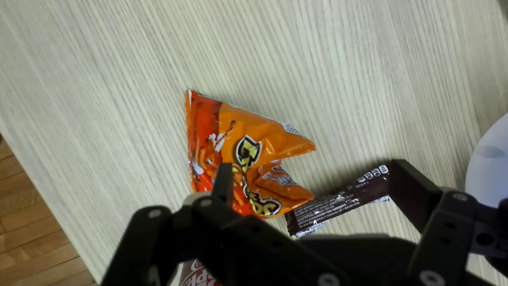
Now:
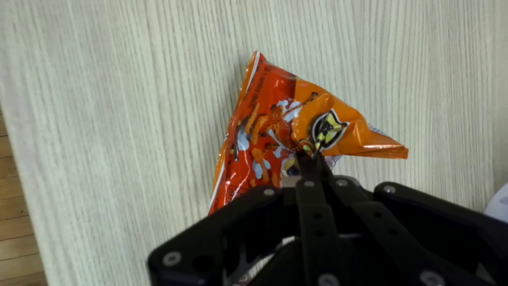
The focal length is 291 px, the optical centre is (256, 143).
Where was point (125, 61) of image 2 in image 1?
[95, 112]
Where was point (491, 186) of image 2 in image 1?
[476, 133]
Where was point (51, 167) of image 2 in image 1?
[70, 202]
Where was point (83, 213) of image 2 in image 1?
[103, 230]
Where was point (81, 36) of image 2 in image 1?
[58, 102]
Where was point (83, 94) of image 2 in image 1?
[74, 145]
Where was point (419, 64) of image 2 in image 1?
[365, 34]
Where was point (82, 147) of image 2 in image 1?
[86, 184]
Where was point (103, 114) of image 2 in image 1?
[93, 156]
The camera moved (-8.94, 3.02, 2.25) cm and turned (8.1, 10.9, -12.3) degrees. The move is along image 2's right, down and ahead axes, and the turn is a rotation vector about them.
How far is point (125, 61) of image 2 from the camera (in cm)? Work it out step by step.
In image 1: (95, 112)
Lens distortion: small
With the camera's turn undone = (95, 112) rotated by (-8.1, -10.9, 12.3) degrees = (24, 108)
Parallax in x = 24 - 125 = -101 px
Pixels from centre = 24 - 256 = -232 px
Depth = (focal length * move right - pixels from centre * move ahead) / parallax = (291 * (-8.94) - (-232) * 2.25) / (-101) = (-2601.54 - (-522)) / (-101) = -2079.54 / (-101) = 20.6 cm
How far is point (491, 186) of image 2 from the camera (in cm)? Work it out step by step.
In image 1: (476, 133)
Lens distortion: small
With the camera's turn undone = (476, 133) rotated by (-8.1, -10.9, 12.3) degrees = (395, 210)
Parallax in x = 395 - 491 = -96 px
Pixels from centre = 395 - 256 = 139 px
Depth = (focal length * move right - pixels from centre * move ahead) / parallax = (291 * (-8.94) - 139 * 2.25) / (-96) = (-2601.54 - 312.75) / (-96) = -2914.29 / (-96) = 30.4 cm
